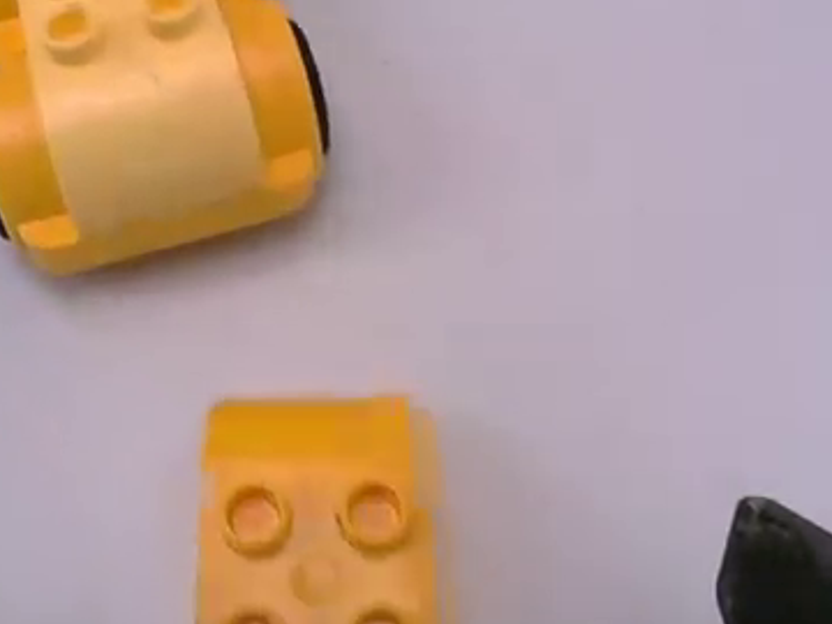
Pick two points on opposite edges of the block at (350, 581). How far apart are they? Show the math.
Physical span ~ 3.1 cm
Edges: (197, 581), (435, 581)
Span in pixels = 435 - 197 = 238 px
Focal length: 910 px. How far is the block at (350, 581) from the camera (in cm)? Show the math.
Distance from the camera = focal length * physical span / span in pixels = 910 * 3.1 / 238 = 11.9 cm
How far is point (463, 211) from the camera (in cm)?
17.3
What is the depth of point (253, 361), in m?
0.16
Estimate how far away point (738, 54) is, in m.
0.19
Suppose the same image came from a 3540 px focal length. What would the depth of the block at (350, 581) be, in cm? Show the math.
Distance from the camera = focal length * physical span / span in pixels = 3540 * 3.1 / 238 = 46.1 cm
